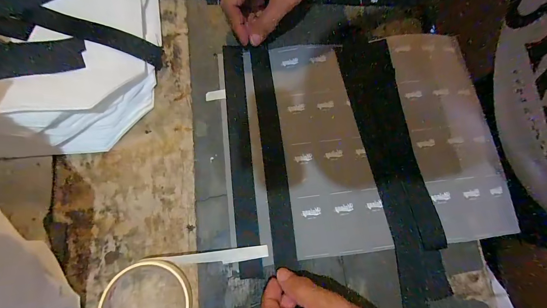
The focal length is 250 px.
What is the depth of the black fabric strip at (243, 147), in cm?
29.9
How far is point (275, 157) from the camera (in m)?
0.296
